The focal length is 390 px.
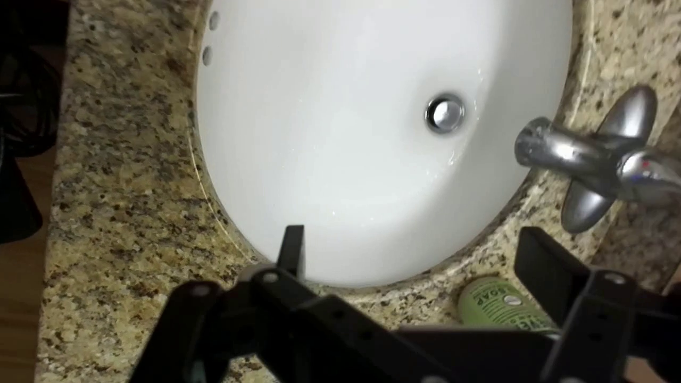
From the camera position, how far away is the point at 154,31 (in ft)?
1.005

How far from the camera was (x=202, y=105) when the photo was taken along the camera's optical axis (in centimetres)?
33.4

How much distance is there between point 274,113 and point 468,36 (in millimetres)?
193

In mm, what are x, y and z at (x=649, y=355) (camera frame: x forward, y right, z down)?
(115, 91, 48)

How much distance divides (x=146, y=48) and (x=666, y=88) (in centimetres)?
48.8

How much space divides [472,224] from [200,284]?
0.352 meters

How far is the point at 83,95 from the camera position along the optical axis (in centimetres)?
31.3

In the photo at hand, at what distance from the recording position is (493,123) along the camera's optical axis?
38.8cm

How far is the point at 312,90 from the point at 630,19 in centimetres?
30.2

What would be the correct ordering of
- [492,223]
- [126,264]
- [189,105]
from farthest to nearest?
[492,223] → [126,264] → [189,105]

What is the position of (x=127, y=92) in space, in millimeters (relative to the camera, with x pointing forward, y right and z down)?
(318, -173, -82)

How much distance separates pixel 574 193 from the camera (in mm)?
412

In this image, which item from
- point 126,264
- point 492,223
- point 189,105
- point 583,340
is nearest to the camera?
point 583,340

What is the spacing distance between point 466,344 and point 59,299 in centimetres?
40.9

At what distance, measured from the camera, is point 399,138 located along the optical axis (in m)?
0.383

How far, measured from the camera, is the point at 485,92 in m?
0.380

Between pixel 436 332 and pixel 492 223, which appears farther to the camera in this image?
pixel 492 223

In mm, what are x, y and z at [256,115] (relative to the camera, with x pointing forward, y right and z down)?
(350, -75, -70)

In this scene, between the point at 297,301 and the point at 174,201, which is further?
the point at 174,201

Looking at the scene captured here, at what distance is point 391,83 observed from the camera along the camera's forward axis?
0.364 metres

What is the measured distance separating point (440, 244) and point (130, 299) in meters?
0.315

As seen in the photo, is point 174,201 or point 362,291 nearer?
point 174,201

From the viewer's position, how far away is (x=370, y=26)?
342 millimetres
